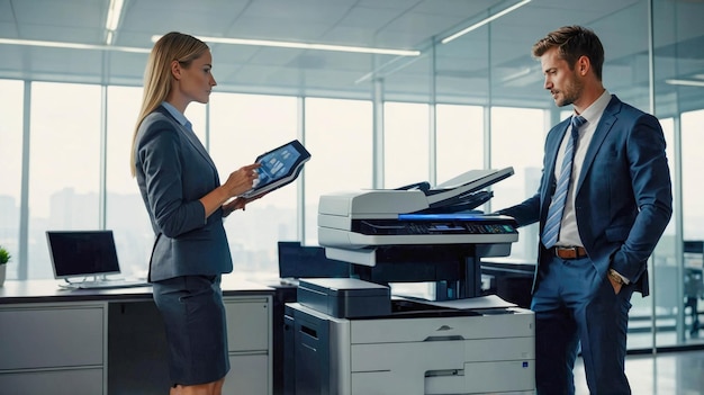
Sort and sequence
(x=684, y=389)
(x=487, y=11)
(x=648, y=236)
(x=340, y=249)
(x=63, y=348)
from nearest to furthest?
1. (x=648, y=236)
2. (x=340, y=249)
3. (x=63, y=348)
4. (x=684, y=389)
5. (x=487, y=11)

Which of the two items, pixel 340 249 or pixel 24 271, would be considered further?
pixel 24 271

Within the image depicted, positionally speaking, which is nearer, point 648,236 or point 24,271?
point 648,236

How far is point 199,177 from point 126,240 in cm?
556

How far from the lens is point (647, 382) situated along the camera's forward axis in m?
4.20

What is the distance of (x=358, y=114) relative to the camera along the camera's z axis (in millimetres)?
8086

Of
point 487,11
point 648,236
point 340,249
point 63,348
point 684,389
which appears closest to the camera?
point 648,236

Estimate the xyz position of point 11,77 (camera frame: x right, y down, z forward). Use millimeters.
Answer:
(-3219, -1139, 6777)

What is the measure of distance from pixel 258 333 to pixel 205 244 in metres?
1.21

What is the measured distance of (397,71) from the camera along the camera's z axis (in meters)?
7.54

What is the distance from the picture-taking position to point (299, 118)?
314 inches

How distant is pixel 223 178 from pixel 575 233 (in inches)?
232

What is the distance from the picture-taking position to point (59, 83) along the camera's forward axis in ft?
22.9

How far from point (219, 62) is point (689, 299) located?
16.0 feet

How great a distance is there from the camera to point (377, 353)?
210 cm

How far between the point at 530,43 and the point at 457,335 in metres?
4.05

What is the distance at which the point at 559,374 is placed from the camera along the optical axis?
2.31 metres

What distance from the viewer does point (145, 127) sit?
186cm

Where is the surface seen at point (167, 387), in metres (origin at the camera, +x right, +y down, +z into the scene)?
(-0.88, 0.91, 3.42)

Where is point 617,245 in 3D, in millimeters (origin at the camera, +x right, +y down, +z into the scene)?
(770, 140, 2074)

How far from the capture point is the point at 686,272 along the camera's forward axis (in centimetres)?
465

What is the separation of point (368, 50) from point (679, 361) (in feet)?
13.5

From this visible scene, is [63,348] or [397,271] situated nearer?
[397,271]
